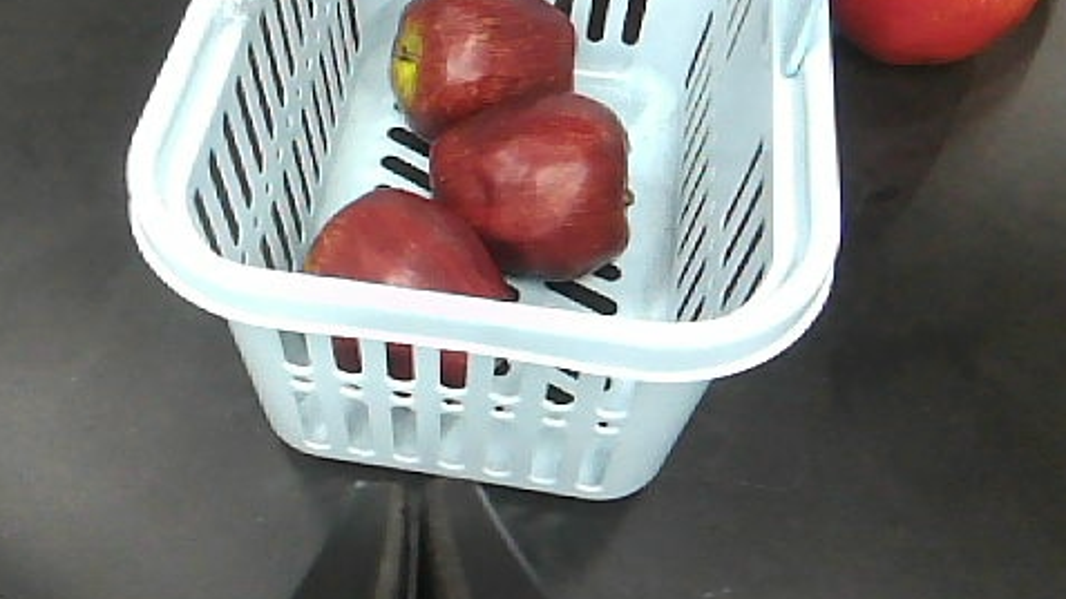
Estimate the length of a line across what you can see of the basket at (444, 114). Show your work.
True span ~ 19.5 cm
Opposite edges: (155, 85), (833, 153)
Span in the image = sqrt((833 - 155)**2 + (153 - 85)**2) = 681 px
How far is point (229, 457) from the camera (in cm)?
42.6
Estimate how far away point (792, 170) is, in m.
0.317
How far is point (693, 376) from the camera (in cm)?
27.9
